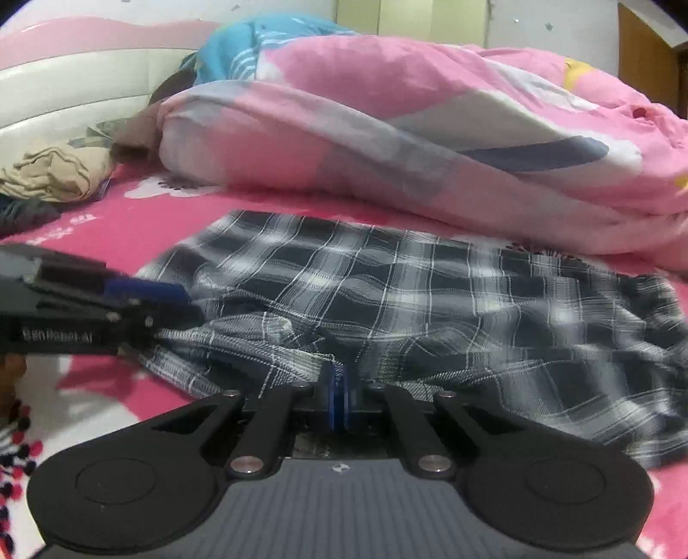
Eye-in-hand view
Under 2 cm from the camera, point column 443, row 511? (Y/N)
N
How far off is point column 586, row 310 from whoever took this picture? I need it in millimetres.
Approximately 200 mm
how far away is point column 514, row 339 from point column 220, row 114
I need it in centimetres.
Approximately 46.9 cm
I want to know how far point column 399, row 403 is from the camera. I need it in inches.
Approximately 3.3 in
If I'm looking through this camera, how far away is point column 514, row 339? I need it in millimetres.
Approximately 182 mm
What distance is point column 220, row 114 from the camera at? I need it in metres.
Approximately 0.398 m
